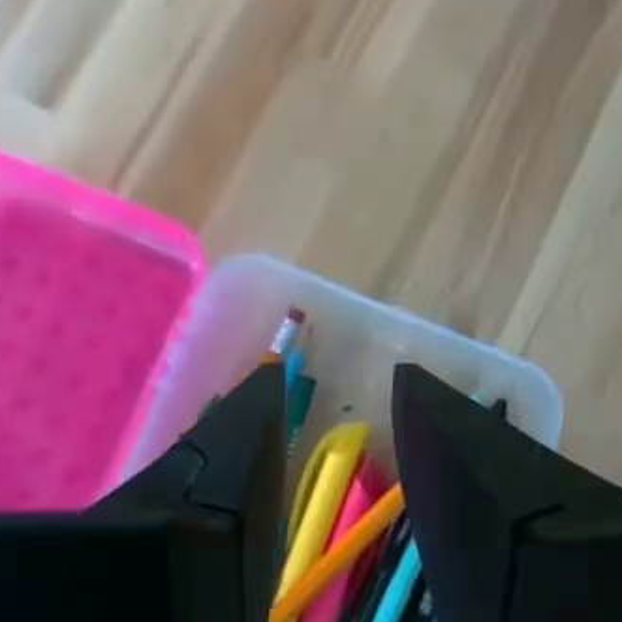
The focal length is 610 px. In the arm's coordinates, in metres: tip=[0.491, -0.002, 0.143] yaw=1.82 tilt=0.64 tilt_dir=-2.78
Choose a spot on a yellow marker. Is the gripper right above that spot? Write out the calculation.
Yellow marker: at (339, 448)
Going straight down, the gripper lands at: (349, 435)
Offset right in the image ≈ -0.004 m
Offset up in the image ≈ -0.004 m
Image right, in the arm's axes = (cos(yaw), sin(yaw)) = (cos(1.82), sin(1.82)) = (-0.247, 0.969)
Image up, in the arm's axes = (-sin(yaw), cos(yaw)) = (-0.969, -0.247)
Move = offset right * image right + offset up * image up = -0.004 * (-0.247, 0.969) + (-0.004) * (-0.969, -0.247) = (0.005, -0.003) m
Goal = tip + move = (0.491, -0.002) + (0.005, -0.003) = (0.496, -0.005) m
Length of the move = sqrt(0.005^2 + (-0.003)^2) = 0.006 m
Lined up (within 0.02 m)? 0.006 < 0.02, so yes
